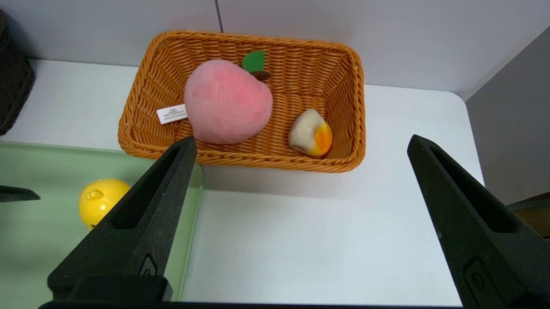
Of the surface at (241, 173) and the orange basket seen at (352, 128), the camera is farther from the surface at (241, 173).
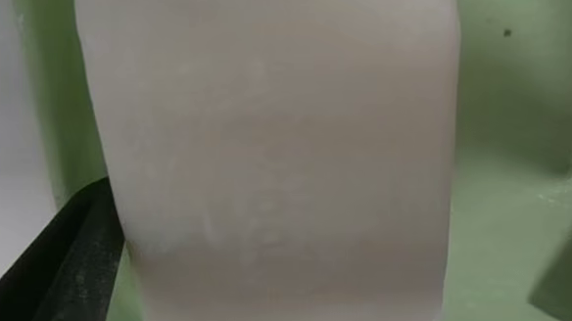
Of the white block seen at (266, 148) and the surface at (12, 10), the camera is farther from the surface at (12, 10).
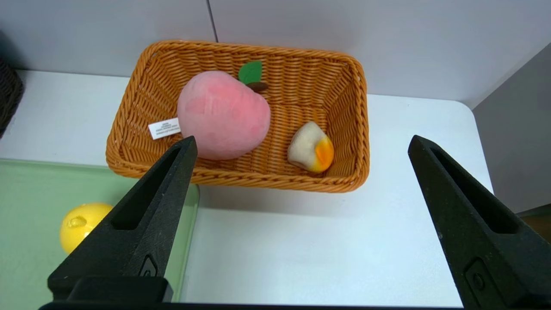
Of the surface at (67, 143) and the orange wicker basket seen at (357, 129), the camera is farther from the surface at (67, 143).
